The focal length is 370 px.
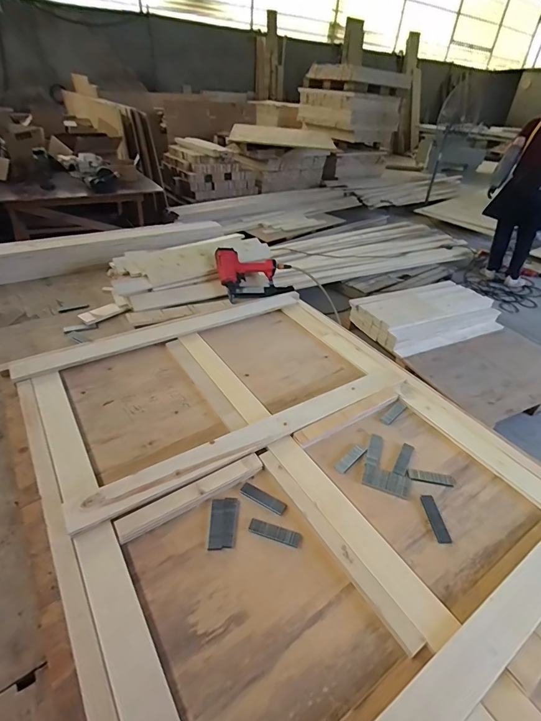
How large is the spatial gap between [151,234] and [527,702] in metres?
1.887

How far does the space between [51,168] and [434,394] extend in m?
2.610

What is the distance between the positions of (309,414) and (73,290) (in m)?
1.124

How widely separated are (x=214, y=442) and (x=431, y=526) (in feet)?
1.663

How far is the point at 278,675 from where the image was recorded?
0.578 m

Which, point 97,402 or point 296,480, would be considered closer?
point 296,480

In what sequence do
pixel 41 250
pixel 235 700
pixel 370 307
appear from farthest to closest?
pixel 370 307, pixel 41 250, pixel 235 700

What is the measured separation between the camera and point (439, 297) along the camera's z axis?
8.169 feet

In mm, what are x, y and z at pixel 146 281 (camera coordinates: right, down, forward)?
(-465, -295, 1394)

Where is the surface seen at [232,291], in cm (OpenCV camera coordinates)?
(-15.4, -28.4, 152.4)

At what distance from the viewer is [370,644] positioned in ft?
2.027

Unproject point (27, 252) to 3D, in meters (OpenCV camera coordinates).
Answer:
(-0.937, -0.418, 1.431)

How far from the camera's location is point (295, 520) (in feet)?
2.531

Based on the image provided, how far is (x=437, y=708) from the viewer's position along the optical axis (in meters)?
0.535

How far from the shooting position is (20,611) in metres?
0.632

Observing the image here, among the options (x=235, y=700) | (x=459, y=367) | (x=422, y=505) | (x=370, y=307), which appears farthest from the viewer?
(x=370, y=307)

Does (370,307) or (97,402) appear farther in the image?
(370,307)

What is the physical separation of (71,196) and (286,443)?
2328 millimetres

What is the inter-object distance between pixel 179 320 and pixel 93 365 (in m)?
0.340

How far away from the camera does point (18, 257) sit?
1.425 m

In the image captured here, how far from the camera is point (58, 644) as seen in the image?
0.594m

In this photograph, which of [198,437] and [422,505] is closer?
[422,505]

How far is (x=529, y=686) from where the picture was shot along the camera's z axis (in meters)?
0.563
